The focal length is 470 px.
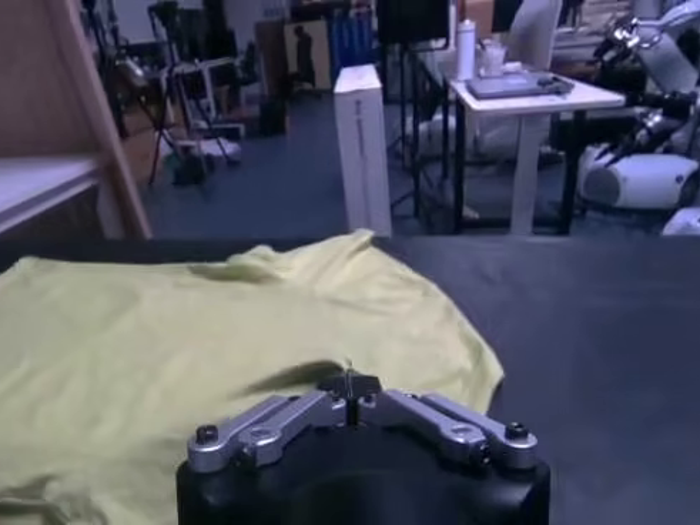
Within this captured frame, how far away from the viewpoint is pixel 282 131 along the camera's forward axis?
202.99 inches

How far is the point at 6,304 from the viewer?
50.5 cm

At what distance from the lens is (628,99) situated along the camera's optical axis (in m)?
1.205

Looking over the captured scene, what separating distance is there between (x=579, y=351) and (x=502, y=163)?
10.650 ft

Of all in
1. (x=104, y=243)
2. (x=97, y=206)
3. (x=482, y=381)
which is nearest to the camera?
(x=482, y=381)

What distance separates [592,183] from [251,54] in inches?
221.24

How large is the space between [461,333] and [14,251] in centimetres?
62.8

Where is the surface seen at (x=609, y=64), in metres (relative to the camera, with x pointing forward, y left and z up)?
(2.115, -1.128, 0.859)

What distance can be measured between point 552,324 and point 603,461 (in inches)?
5.44

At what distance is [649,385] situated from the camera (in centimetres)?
33.4

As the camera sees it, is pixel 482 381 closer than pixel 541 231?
Yes

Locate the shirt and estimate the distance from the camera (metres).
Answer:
(151, 357), 0.400 metres

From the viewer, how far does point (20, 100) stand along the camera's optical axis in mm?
1423

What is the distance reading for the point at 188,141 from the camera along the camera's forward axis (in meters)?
4.396

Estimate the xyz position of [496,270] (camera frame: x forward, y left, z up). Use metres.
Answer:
(0.489, -0.149, -0.008)

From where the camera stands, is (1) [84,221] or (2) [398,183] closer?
(1) [84,221]

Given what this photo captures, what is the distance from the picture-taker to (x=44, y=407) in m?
0.353

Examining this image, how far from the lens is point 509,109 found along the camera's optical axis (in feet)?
3.904
